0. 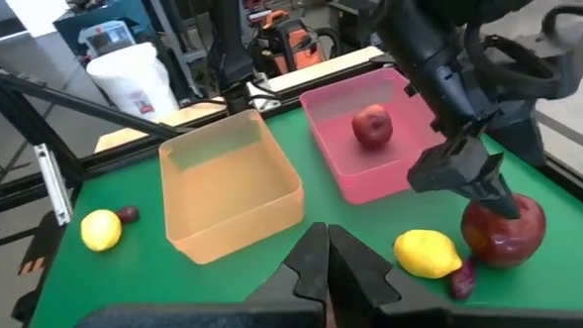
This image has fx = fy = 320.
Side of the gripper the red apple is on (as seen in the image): right
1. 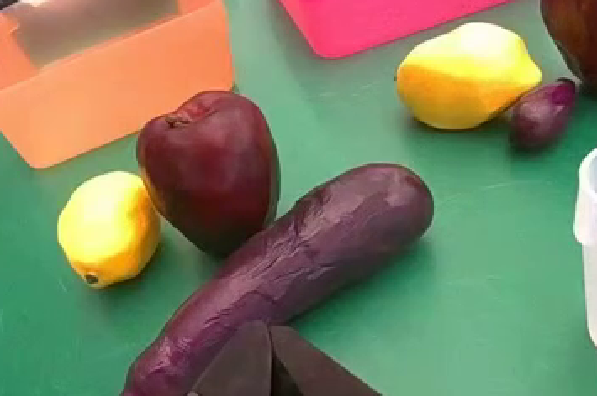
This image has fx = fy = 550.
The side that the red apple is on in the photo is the left.
